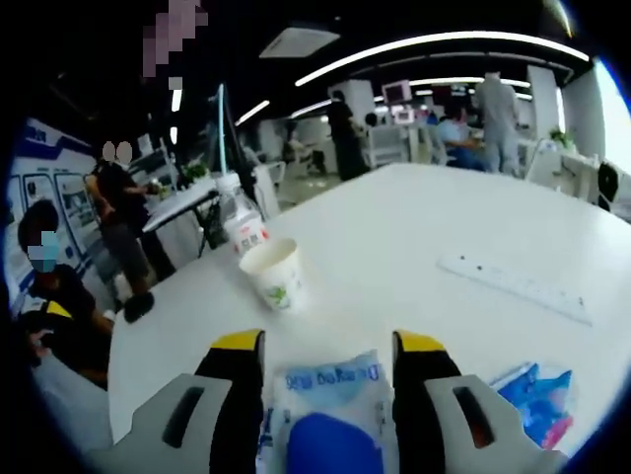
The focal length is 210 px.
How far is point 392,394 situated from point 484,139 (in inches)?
96.60

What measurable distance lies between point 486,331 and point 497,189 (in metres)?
0.52

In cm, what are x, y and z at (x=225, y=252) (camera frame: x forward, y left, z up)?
(45.9, 24.1, -2.9)

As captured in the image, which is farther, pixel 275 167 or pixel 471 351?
pixel 275 167

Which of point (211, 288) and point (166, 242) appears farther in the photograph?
point (166, 242)

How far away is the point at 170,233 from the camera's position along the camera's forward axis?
139.0cm

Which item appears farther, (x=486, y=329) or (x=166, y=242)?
(x=166, y=242)

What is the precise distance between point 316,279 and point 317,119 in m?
4.76

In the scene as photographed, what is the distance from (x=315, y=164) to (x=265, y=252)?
168.09 inches

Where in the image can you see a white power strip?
(518, 286)

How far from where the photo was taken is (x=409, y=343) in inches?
3.42

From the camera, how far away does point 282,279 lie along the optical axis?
0.747 feet

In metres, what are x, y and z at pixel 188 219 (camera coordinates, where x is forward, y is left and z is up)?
(1.438, 1.120, 0.168)

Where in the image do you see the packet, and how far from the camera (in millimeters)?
(330,415), 130 millimeters

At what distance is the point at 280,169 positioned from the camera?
2542 millimetres

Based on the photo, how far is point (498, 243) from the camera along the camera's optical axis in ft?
0.90

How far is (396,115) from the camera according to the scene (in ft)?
9.14

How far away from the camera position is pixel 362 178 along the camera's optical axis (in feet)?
2.48

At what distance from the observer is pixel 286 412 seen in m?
0.14
